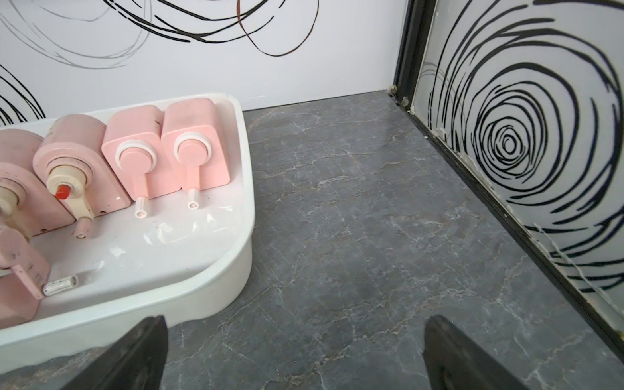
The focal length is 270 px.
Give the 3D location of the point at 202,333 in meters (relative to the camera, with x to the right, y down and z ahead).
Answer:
(-0.085, 0.098, 0.206)

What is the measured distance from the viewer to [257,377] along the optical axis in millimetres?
188

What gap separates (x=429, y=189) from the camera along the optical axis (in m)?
0.300

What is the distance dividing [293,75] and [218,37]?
0.429ft

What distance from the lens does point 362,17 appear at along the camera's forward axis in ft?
1.354

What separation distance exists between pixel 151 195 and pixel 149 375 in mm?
238

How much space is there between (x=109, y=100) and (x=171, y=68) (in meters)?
0.118

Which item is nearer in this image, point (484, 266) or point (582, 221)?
point (484, 266)

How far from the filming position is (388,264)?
0.242 m

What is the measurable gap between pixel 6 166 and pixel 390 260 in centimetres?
34.2

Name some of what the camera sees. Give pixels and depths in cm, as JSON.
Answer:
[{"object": "white storage box", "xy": [209, 282], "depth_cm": 15.6}]

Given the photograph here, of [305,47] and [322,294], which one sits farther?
[305,47]

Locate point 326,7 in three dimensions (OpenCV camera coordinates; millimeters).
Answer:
(21, -268, 394)

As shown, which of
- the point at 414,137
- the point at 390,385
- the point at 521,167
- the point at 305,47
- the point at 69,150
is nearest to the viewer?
the point at 390,385

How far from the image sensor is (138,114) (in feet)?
0.869

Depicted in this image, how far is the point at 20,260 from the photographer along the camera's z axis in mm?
189

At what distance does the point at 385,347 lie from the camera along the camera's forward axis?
0.200 m

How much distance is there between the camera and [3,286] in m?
0.183
